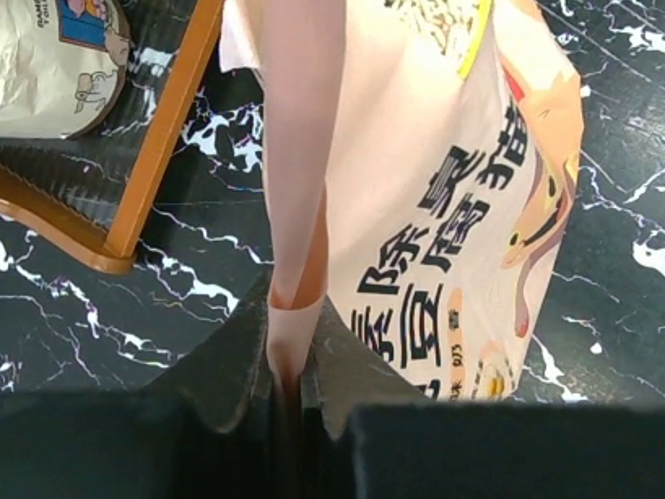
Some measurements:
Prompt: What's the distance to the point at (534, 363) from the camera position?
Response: 0.361 m.

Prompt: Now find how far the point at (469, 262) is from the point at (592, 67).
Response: 0.174 m.

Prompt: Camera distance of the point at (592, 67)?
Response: 0.334 m.

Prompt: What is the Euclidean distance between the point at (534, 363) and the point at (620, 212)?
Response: 0.094 m.

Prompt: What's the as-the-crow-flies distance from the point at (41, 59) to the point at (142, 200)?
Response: 0.111 m.

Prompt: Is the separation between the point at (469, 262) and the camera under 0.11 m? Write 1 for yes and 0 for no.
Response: 0

